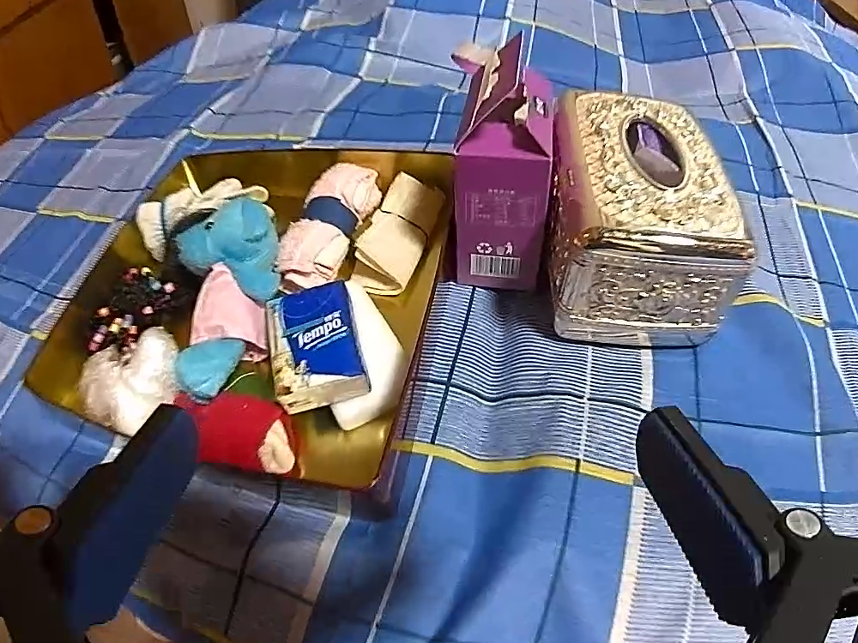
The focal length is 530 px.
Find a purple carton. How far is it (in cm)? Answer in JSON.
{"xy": [503, 190], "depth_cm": 32.1}
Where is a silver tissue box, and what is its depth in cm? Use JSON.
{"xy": [644, 212], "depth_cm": 27.9}
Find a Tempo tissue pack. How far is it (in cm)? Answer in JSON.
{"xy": [323, 340], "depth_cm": 29.9}
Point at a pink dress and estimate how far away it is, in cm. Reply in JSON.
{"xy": [229, 314], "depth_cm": 32.6}
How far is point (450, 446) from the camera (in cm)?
30.2
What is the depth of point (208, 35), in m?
0.80
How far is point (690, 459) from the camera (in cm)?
8.3
